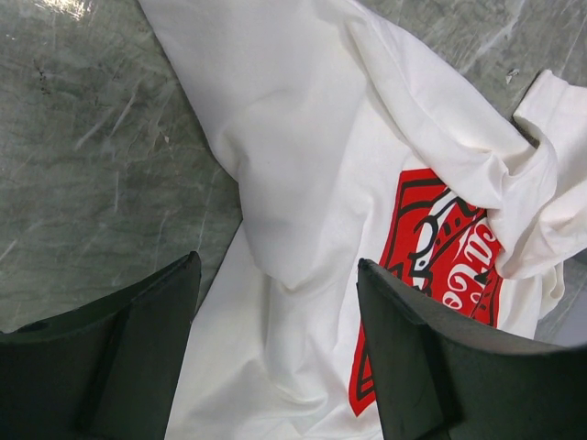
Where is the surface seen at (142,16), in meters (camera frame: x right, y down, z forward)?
(-0.064, -0.088, 0.151)

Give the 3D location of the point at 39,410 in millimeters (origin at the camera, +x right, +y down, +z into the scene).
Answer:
(-43, 32, 61)

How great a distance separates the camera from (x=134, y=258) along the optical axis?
0.189 m

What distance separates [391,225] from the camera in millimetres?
283

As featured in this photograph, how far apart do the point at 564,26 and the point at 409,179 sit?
0.218 metres

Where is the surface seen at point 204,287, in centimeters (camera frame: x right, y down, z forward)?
(-5.4, 4.0, 22.0)

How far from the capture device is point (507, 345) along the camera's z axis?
0.064 meters

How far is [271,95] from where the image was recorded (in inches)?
7.16

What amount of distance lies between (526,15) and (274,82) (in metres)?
0.246

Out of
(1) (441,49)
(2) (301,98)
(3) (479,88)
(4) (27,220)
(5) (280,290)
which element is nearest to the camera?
(4) (27,220)

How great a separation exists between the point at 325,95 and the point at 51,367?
0.182 metres

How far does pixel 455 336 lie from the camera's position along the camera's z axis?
7.1 centimetres

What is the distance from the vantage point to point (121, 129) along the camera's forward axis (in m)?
0.163

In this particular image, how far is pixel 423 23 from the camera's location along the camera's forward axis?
233 mm

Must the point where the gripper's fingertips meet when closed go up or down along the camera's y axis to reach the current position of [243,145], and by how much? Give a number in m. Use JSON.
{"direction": "up", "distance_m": 0.056}

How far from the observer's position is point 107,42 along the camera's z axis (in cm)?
14.8

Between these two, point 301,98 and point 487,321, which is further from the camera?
point 487,321

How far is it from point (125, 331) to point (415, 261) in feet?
0.950

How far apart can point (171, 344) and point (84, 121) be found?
0.344 feet

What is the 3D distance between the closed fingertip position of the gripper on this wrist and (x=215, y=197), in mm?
71

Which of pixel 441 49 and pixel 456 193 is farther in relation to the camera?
pixel 456 193

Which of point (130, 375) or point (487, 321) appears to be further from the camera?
point (487, 321)

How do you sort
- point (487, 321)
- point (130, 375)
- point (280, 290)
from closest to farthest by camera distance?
point (130, 375) < point (280, 290) < point (487, 321)

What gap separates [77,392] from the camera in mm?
67

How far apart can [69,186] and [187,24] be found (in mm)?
90

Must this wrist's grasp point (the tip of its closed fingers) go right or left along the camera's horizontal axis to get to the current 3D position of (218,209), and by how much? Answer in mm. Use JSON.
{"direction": "left", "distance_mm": 36}

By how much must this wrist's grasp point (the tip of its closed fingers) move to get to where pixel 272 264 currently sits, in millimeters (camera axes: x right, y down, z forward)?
(-5, 7, 58)
